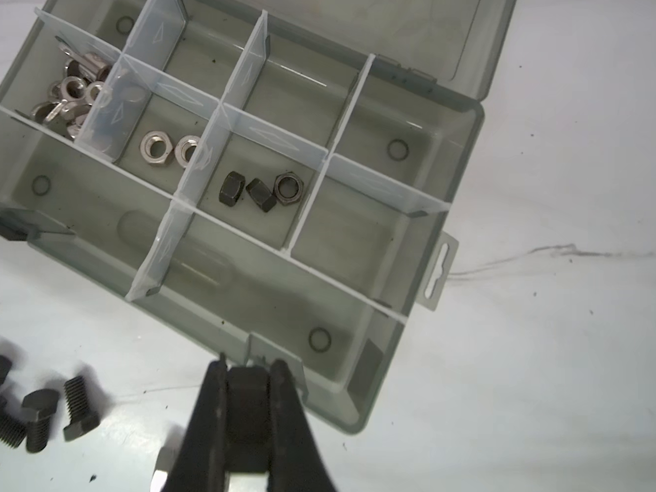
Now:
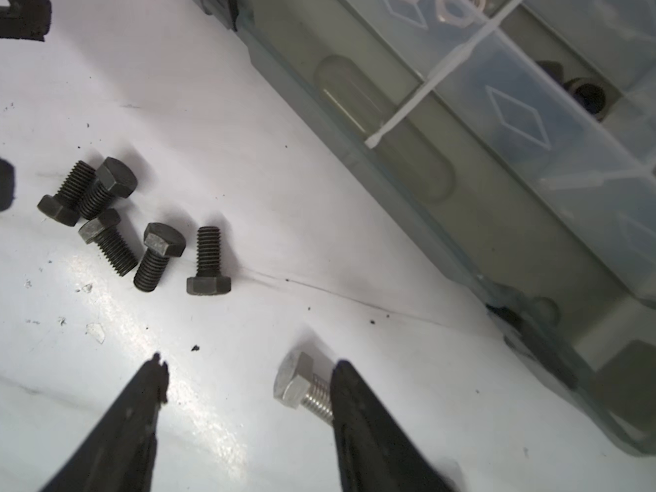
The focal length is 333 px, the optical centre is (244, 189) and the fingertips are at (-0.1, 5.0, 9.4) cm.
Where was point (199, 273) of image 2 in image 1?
[72, 420]
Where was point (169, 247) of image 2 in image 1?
[40, 412]
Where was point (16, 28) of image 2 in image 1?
out of view
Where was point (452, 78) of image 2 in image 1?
[206, 203]
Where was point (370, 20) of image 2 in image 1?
[143, 180]
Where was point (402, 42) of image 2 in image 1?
[168, 185]
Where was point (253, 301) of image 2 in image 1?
[126, 419]
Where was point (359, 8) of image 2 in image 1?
[133, 174]
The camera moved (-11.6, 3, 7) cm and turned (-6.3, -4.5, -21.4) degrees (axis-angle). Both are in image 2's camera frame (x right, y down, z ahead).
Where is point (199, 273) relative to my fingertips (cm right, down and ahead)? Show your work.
Match in image 1: (72, 420)
Lens distortion: small
With the camera's turn undone = (72, 420) rotated by (6.3, 4.5, 21.4) degrees = (53, 297)
Shift in x = 53 - 199 = -146 px
Pixels from centre = 53 - 244 = -191 px
Depth = (focal length * move right - pixels from centre * move ahead) / shift = (333 * (-11.6) - (-191) * 7) / (-146) = (-3862.8 - (-1337)) / (-146) = -2525.8 / (-146) = 17.3 cm
Right of the camera: about -2.3 cm
Down from the camera: about 4.1 cm
From the fingertips = (right, down, depth) - fingertips = (-2.3, 4.1, 17.3) - (-0.1, 5.0, 9.4) = (-2.2, -0.9, 7.9) cm
If I closed now, would that point be between the fingertips? no
